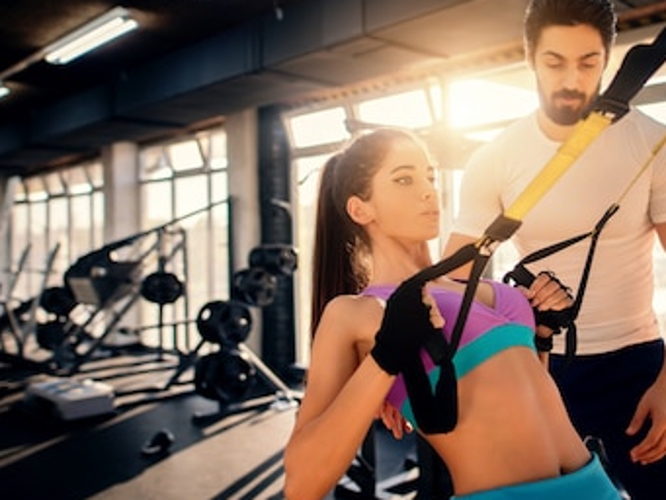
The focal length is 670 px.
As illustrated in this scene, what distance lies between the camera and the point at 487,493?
0.93 metres

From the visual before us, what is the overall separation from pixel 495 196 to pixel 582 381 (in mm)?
486

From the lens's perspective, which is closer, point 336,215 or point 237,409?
point 336,215

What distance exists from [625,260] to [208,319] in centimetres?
430

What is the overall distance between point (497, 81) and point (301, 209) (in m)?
2.60

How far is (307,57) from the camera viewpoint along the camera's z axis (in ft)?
15.9

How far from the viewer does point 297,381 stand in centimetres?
658

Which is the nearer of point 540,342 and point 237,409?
point 540,342

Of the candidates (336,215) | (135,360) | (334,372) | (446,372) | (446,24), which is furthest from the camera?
(135,360)

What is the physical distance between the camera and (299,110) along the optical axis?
6615 mm

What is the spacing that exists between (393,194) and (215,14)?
14.8ft

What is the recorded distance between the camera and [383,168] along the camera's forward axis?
3.99ft

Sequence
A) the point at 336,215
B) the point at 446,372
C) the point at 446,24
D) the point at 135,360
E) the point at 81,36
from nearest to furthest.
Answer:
the point at 446,372, the point at 336,215, the point at 446,24, the point at 81,36, the point at 135,360

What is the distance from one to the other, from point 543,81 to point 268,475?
327 cm

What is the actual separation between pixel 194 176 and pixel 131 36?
2653 millimetres

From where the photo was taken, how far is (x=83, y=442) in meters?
4.99

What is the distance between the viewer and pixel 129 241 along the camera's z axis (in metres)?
6.40

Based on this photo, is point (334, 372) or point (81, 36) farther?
point (81, 36)

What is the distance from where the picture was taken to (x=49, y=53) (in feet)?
19.9

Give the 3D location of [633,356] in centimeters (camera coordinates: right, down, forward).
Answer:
(67, 24, 145)

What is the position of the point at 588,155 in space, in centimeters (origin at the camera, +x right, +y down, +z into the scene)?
(59, -22, 149)

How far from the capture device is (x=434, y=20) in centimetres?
397

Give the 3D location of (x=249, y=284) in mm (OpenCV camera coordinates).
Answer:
(-660, 269, 5592)
